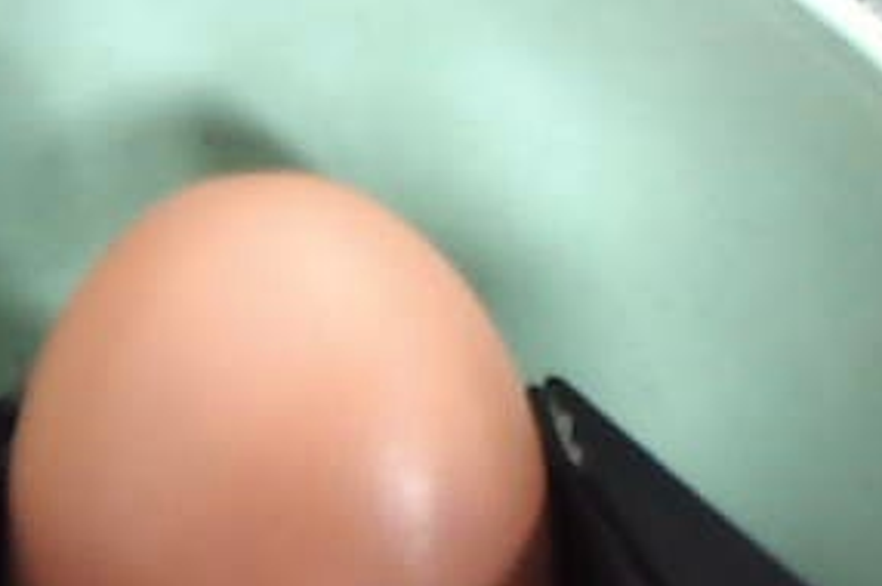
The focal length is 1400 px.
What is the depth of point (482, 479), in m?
0.104
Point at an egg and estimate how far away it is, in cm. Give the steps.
Location: (279, 544)
Endpoints: (10, 504), (544, 504)
Size in the image = 544 - 10 = 534 px
Actual size ≈ 4.0 cm
Depth = focal length · actual size / size in the image = 1400 · 4.0 / 534 = 10.5 cm
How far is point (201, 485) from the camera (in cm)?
9.7
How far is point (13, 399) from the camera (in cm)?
12.7
